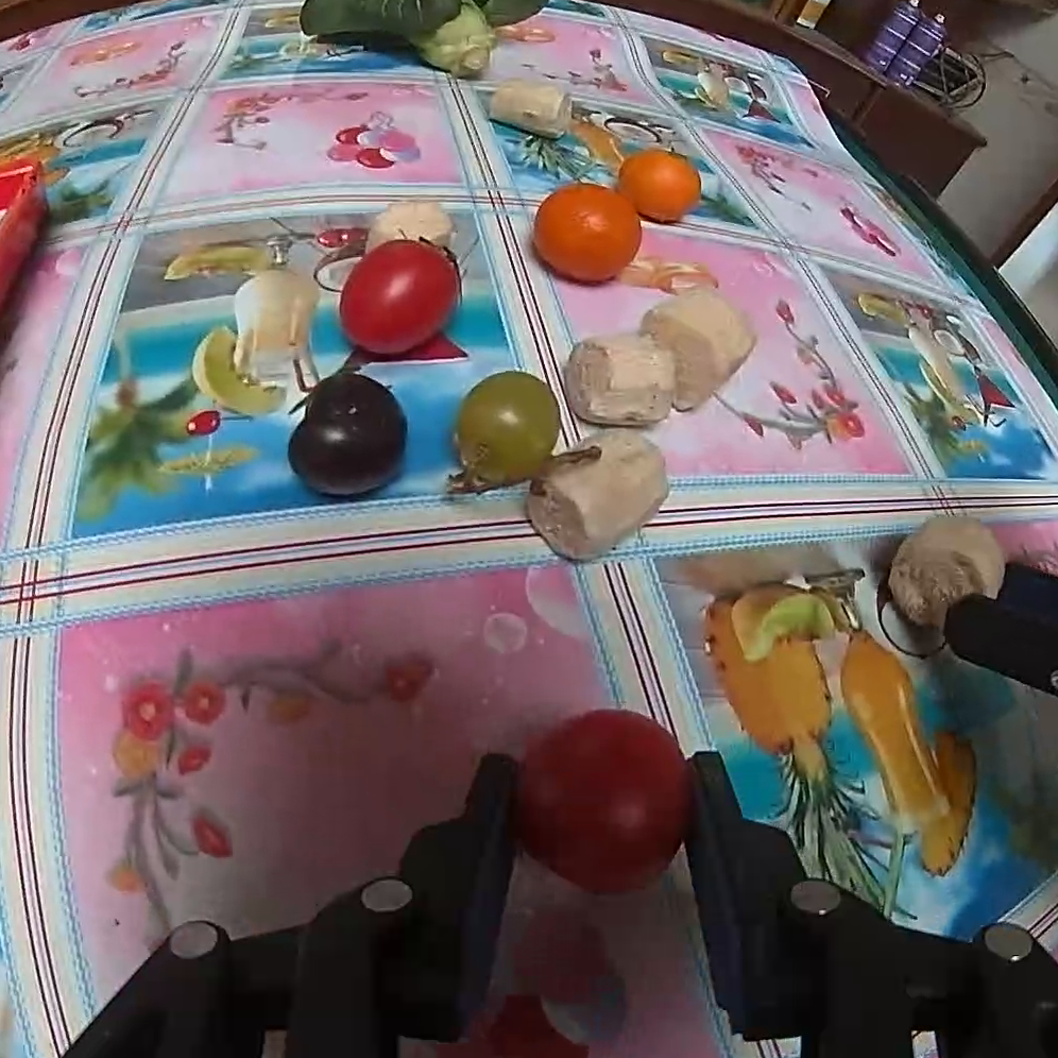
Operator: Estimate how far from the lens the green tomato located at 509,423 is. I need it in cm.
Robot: Estimated at 14.1 centimeters.
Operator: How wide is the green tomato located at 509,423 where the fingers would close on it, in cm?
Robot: Around 2.4 centimeters, I'd say.
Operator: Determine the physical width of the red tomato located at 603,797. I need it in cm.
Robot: About 2.9 centimeters, judging by the image.
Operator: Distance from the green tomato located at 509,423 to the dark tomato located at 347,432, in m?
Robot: 0.036 meters or so.
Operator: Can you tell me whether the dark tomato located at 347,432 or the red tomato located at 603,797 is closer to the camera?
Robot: It's the red tomato.
